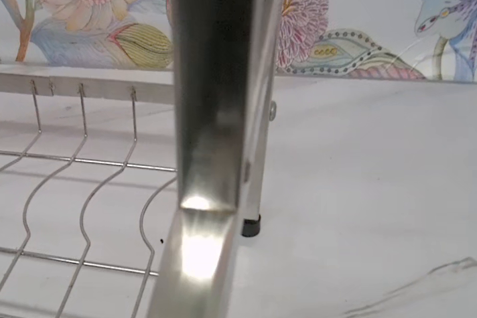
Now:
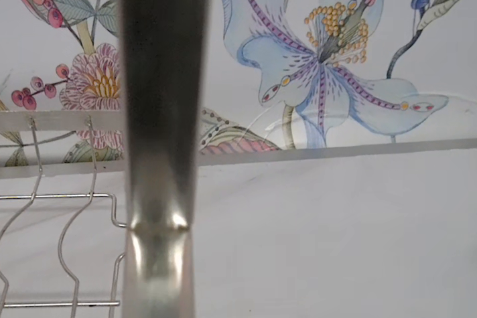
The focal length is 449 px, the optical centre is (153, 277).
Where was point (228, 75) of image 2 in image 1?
[390, 3]
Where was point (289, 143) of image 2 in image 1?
[436, 74]
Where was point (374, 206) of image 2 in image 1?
out of view
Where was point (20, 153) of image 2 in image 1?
hidden
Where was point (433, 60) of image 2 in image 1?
out of view
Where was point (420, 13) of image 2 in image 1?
out of view
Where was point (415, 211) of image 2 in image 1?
out of view
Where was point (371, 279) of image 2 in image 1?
out of view
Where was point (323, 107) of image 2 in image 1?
out of view
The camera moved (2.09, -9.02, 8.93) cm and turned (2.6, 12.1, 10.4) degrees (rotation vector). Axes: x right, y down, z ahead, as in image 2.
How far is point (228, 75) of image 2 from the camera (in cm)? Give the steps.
In image 1: (390, 3)
Lens distortion: small, but non-square pixels can throw off triangulation
Depth ~ 37.5 cm
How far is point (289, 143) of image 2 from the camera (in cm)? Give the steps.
In image 1: (436, 74)
Lens distortion: small, but non-square pixels can throw off triangulation
Depth ~ 40.8 cm
